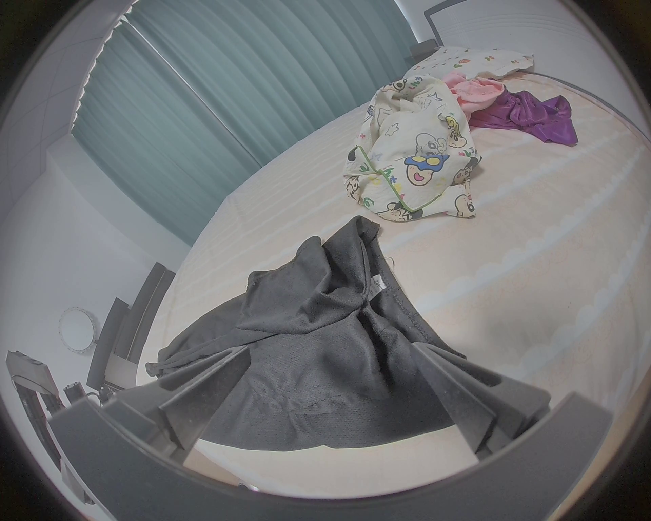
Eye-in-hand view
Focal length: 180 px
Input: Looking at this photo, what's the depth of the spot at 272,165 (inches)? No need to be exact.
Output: ~38 inches
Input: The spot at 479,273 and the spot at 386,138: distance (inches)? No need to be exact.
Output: ~7 inches
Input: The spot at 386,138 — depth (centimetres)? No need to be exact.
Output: ~19 centimetres
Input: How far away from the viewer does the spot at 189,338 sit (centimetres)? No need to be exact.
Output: ~30 centimetres
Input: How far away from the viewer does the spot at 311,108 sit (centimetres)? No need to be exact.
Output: ~113 centimetres
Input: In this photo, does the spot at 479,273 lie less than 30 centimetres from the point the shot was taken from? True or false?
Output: true
